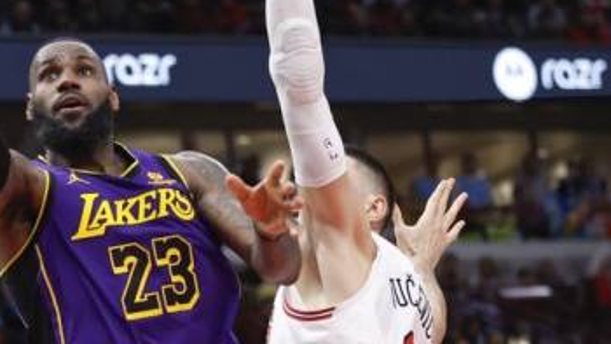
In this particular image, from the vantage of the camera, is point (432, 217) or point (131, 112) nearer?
point (432, 217)

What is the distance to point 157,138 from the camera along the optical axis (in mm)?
27520

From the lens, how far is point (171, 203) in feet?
20.5

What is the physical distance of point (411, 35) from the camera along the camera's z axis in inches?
957

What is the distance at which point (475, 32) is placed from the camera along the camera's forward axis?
24.5m

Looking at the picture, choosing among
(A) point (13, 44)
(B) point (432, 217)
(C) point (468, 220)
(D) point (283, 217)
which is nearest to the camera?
(D) point (283, 217)

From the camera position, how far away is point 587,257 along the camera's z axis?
2607cm

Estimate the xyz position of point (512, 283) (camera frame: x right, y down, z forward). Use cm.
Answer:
(248, 134, 2509)

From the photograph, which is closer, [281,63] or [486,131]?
[281,63]

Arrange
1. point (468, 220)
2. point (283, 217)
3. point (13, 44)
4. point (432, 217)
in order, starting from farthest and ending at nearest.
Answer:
point (468, 220) → point (13, 44) → point (432, 217) → point (283, 217)

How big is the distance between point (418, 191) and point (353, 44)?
122 inches

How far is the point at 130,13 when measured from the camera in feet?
75.7

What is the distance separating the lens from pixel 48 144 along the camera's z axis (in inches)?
250

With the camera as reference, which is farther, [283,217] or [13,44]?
[13,44]

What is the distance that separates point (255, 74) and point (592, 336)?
491 centimetres

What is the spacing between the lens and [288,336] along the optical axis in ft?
21.0

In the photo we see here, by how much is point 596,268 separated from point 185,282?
759 inches

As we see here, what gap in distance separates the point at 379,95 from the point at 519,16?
11.8 ft

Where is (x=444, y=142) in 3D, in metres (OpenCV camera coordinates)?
(1.94, -0.41, 29.32)

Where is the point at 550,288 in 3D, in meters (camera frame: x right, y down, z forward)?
(2.84, 1.36, 24.28)

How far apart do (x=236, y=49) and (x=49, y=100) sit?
16252 mm

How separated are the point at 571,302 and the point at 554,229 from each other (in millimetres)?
1921

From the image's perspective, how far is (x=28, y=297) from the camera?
6075 mm
